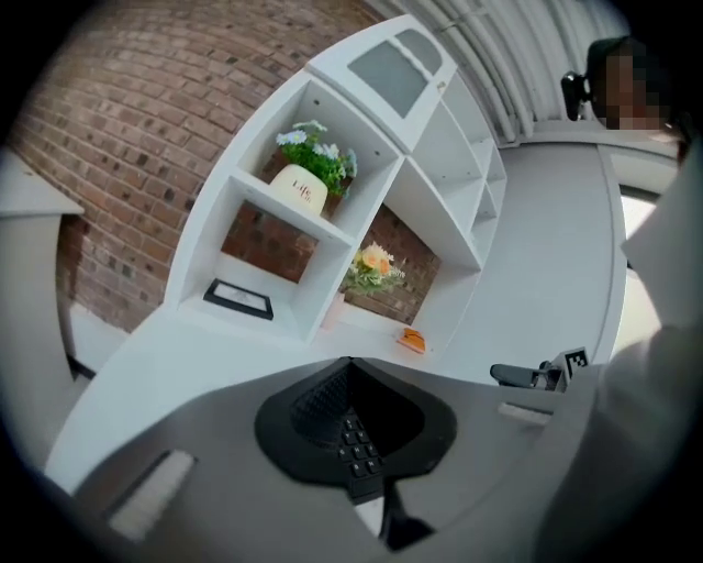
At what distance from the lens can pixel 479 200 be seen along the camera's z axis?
0.564 m

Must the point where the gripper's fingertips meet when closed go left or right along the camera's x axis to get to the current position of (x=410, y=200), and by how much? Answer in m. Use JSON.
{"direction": "right", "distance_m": 0.189}

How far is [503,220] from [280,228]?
50.12 inches

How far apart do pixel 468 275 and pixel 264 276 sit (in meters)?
0.930

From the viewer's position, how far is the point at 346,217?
416mm

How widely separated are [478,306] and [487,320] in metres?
0.083

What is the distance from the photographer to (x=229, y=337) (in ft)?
0.724

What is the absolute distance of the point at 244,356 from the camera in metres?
0.204

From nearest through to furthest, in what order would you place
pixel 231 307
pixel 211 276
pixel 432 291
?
1. pixel 231 307
2. pixel 211 276
3. pixel 432 291

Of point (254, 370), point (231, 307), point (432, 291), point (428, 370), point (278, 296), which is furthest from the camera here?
point (432, 291)

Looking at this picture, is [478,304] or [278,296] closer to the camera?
[278,296]

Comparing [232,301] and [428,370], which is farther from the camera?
[428,370]

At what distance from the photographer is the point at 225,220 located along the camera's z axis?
30.9 centimetres

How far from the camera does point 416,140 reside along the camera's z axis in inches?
12.73

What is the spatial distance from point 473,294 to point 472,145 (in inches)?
31.68

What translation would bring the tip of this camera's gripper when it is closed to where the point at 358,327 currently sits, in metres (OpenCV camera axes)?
(0.017, 0.161, 0.592)

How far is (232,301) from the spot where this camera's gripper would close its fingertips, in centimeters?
32.0

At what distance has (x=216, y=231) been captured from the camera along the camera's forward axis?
283 millimetres

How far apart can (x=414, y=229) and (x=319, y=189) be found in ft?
1.769

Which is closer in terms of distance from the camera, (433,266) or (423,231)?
(423,231)

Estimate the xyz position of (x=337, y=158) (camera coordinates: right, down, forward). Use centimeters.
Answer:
(-3.3, -25.5, 30.9)

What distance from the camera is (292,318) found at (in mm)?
418

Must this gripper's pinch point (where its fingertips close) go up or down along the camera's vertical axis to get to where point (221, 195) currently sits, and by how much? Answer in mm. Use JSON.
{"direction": "up", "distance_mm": 190}

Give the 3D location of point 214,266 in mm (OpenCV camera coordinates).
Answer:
(-381, -31, 379)

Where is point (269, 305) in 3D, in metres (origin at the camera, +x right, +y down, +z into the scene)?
(-0.206, 0.068, 0.382)

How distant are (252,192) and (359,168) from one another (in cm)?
31.1

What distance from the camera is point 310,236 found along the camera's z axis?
590mm
